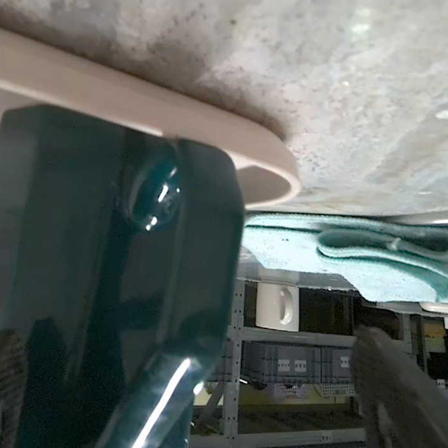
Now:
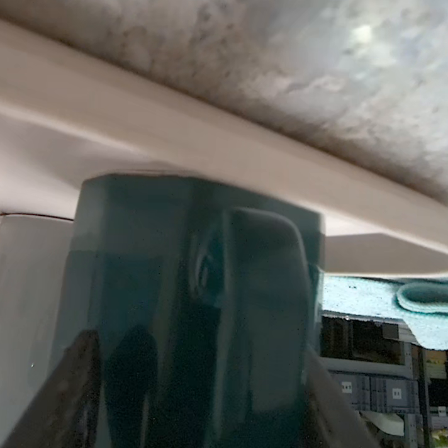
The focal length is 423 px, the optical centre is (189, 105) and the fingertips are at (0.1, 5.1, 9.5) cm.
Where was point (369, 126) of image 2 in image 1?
[144, 44]
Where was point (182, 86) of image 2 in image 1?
out of view
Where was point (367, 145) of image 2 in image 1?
[161, 66]
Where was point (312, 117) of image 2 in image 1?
[96, 39]
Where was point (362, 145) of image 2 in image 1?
[158, 67]
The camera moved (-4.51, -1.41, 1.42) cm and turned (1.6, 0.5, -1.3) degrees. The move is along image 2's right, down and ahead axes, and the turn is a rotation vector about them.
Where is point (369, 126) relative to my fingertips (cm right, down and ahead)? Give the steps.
In image 1: (144, 44)
Lens distortion: small
With the camera's turn undone = (144, 44) rotated by (-1.6, -0.5, 1.3) degrees = (142, 55)
Shift in x = 142 - 369 = -227 px
Pixels from centre = 142 - 189 = -47 px
Depth = (focal length * move right - pixels from centre * move ahead) / shift = (423 * (-4.51) - (-47) * 1.42) / (-227) = (-1907.73 - (-66.74)) / (-227) = -1840.99 / (-227) = 8.1 cm
Right of the camera = (x - centre x) * depth / focal length = (369 - 189) * 8.1 / 423 = 3.4 cm
Down from the camera = (y - centre y) * depth / focal length = (126 - 105) * 8.1 / 423 = 0.4 cm
From the fingertips = (right, down, depth) - fingertips = (3.4, 0.4, 8.1) - (0.1, 5.1, 9.5) = (3.3, -4.7, -1.4) cm
Would closing now pinch that exact spot? no
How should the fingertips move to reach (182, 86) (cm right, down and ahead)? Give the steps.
In image 1: out of view, so can't triangulate
Estimated depth ~ 7.8 cm
Right of the camera = (x - centre x) * depth / focal length = (182 - 189) * 7.8 / 423 = -0.1 cm
Down from the camera = (y - centre y) * depth / focal length = (86 - 105) * 7.8 / 423 = -0.4 cm
From the fingertips = (right, down, depth) - fingertips = (-0.1, -0.4, 7.8) - (0.1, 5.1, 9.5) = (-0.2, -5.5, -1.7) cm
Would closing now pinch that exact spot? no
